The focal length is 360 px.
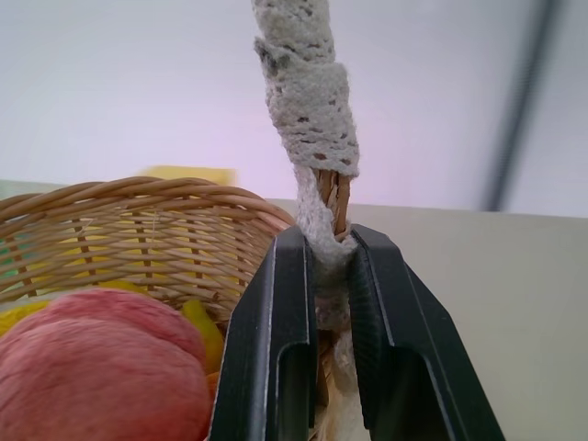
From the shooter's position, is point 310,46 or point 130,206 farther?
point 130,206

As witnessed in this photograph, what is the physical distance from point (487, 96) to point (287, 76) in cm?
85.6

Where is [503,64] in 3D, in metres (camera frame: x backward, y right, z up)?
(-0.765, 0.459, 0.332)

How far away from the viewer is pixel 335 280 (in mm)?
86

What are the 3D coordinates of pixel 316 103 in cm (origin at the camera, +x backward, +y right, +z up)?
(-7.8, 0.6, 2.5)

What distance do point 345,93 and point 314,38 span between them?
1.3 centimetres

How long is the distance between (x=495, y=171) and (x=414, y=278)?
87.5cm

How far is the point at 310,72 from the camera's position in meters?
0.076

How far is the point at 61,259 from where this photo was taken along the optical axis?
0.227m

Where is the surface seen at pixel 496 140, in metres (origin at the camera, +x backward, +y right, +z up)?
(-0.796, 0.460, 0.178)

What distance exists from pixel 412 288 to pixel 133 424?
95mm

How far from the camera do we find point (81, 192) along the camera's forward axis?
0.209 m

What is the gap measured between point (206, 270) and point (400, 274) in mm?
185

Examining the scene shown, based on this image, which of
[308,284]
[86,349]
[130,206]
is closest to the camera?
[308,284]

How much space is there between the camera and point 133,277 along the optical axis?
244 mm

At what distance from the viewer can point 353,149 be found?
0.266 ft

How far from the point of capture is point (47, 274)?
8.96 inches

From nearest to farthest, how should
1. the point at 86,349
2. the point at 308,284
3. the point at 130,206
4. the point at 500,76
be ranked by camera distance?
the point at 308,284
the point at 86,349
the point at 130,206
the point at 500,76

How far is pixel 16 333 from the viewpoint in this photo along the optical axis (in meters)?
0.125

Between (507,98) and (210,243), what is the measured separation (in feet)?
2.646

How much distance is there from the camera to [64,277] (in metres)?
0.231

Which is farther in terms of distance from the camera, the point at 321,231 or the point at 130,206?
the point at 130,206

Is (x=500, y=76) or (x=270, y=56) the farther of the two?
(x=500, y=76)
